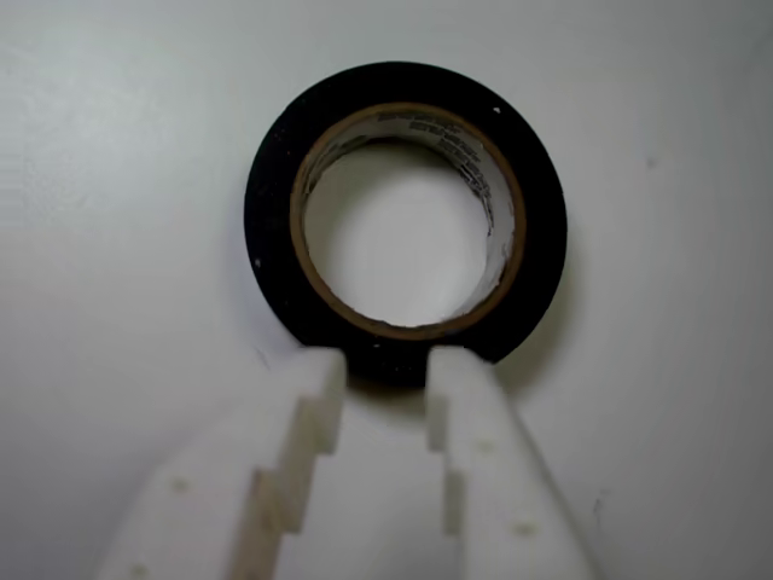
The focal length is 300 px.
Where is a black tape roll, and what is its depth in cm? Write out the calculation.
Pixel: (273, 230)
Edge pixels: (252, 271), (555, 172)
Apparent size = √((555 − 252)² + (271 − 172)²) = 319 px
True size ≈ 18.1 cm
Depth = focal length × true size / apparent size = 300 × 18.1 / 319 = 17.0 cm
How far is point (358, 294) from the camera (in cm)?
18.7
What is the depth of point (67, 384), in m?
0.16
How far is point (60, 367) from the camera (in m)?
0.16
